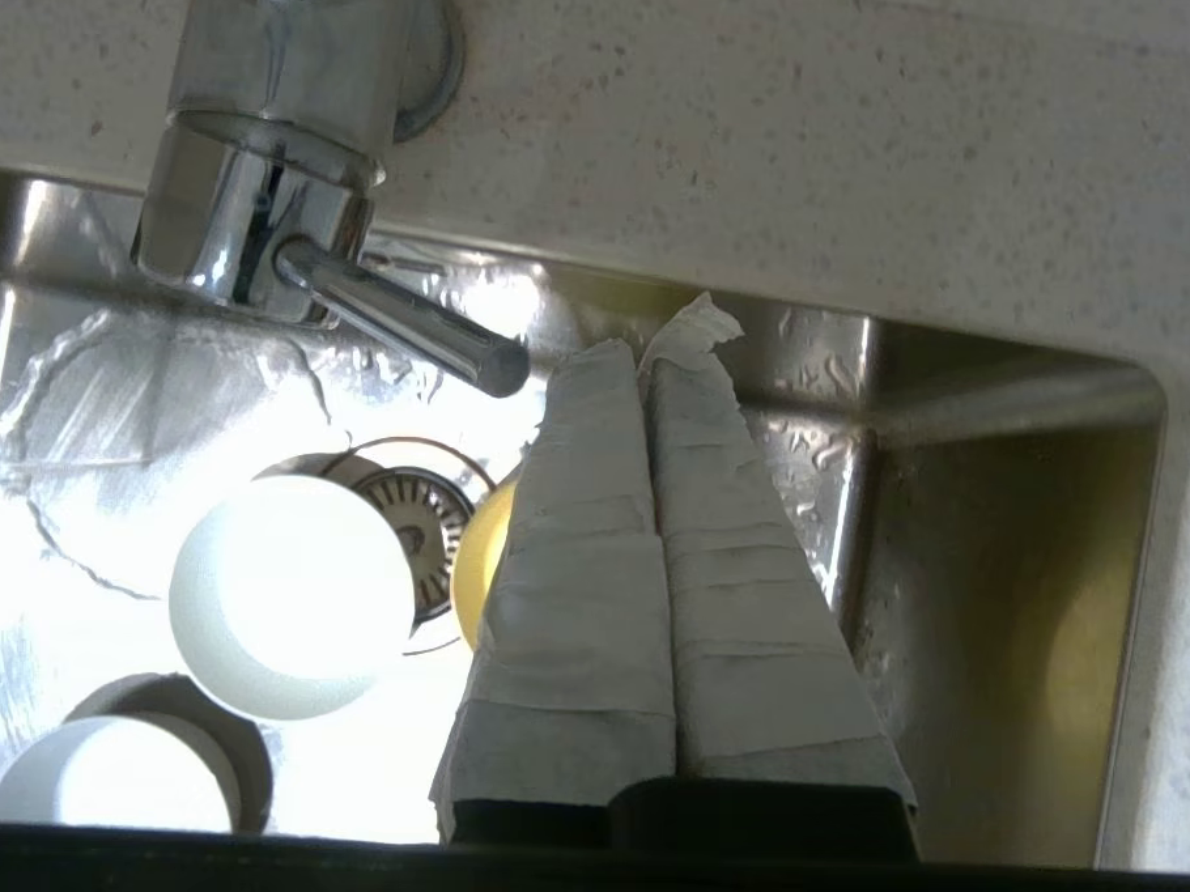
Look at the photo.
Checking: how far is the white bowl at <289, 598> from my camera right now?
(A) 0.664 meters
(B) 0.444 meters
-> B
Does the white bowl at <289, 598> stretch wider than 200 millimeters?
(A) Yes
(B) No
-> B
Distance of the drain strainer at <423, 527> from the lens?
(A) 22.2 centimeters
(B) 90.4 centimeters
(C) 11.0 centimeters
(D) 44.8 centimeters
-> D
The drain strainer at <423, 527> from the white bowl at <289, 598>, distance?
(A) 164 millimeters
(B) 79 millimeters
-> B
